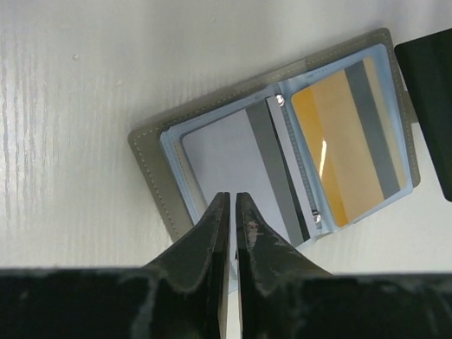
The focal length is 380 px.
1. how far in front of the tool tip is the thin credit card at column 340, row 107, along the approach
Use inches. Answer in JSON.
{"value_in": 2.8}
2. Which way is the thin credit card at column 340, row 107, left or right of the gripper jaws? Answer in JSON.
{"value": "right"}
